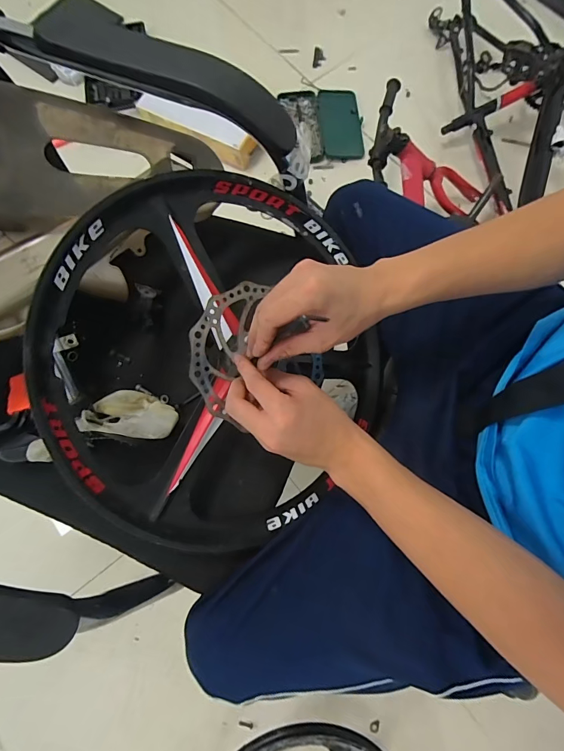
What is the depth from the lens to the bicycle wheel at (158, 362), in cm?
41.7
